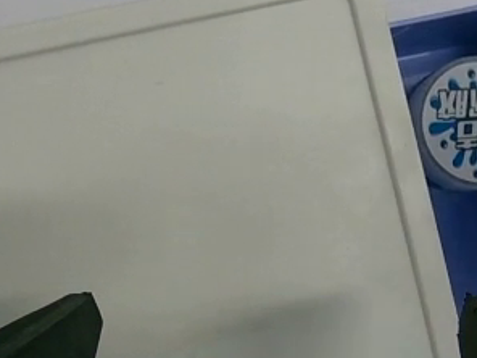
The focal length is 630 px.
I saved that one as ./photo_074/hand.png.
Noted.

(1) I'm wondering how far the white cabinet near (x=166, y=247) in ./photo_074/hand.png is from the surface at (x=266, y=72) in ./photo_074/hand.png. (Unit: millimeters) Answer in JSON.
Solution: {"result_mm": 65}
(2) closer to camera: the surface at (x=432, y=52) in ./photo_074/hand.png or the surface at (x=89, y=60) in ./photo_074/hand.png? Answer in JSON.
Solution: {"result": "surface at (x=89, y=60) in ./photo_074/hand.png"}
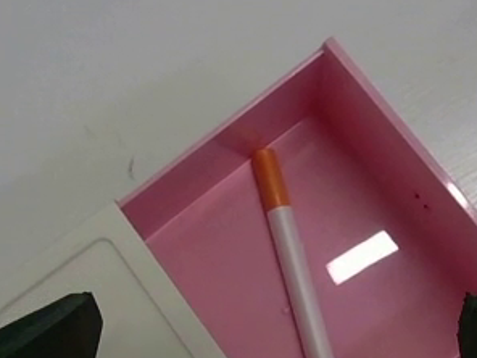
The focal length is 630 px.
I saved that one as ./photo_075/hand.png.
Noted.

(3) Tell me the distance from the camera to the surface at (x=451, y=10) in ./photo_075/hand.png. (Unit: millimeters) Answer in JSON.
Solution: {"result_mm": 413}
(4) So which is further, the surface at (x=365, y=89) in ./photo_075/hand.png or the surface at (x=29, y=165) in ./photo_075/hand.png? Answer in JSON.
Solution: {"result": "surface at (x=29, y=165) in ./photo_075/hand.png"}
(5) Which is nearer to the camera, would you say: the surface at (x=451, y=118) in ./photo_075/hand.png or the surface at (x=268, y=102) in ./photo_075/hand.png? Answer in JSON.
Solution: {"result": "surface at (x=268, y=102) in ./photo_075/hand.png"}
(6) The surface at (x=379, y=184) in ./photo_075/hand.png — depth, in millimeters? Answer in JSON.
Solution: {"result_mm": 308}
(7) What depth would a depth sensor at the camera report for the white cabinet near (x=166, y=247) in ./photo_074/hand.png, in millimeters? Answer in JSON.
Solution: {"result_mm": 203}
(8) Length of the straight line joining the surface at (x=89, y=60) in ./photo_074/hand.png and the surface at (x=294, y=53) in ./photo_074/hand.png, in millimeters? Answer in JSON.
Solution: {"result_mm": 65}
